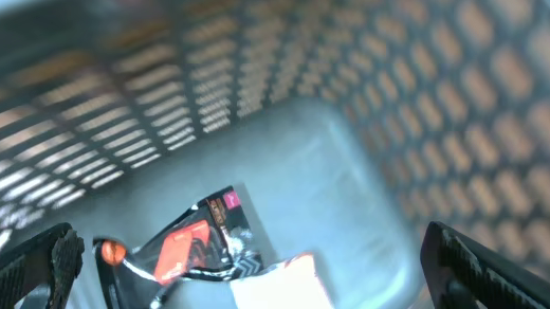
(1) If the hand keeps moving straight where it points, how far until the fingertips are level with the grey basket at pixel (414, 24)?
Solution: about 0.14 meters
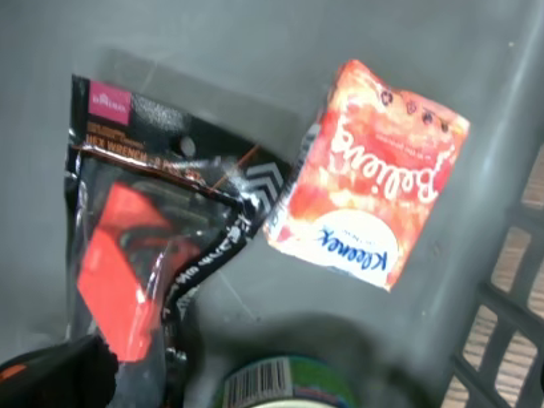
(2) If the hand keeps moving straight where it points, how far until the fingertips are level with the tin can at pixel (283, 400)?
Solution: about 0.05 meters
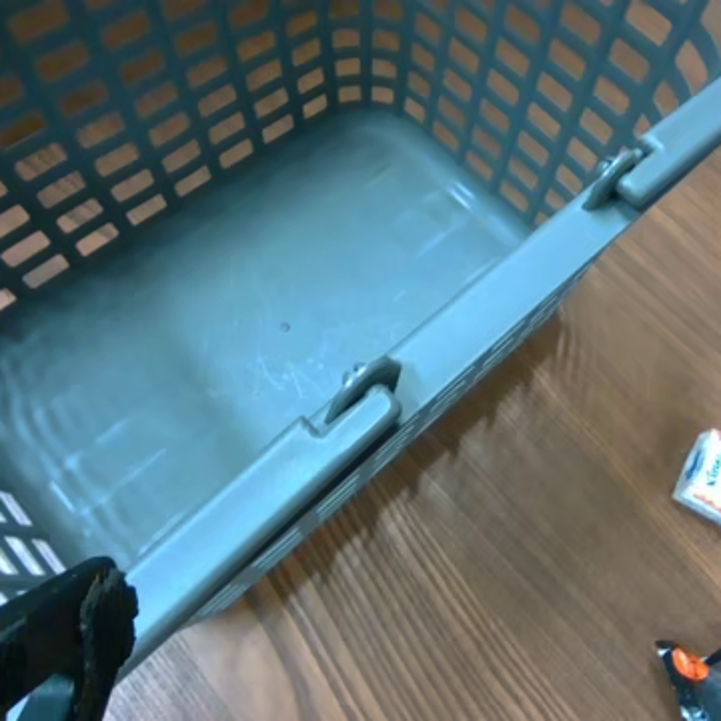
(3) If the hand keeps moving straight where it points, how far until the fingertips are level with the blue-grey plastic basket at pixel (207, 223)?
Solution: about 0.37 meters
